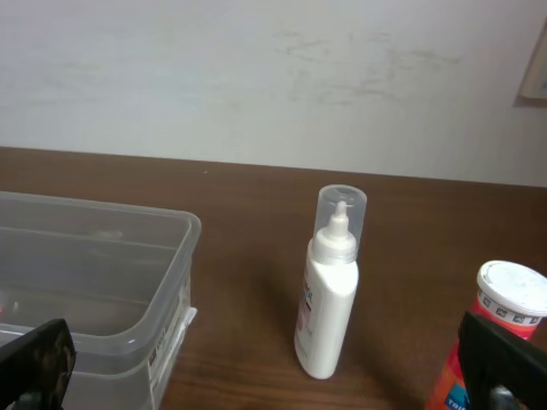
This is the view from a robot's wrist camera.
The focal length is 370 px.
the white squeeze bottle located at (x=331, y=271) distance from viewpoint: 9.3 in.
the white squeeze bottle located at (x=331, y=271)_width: 1.3 in.
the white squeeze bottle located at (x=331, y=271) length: 5.7 in.
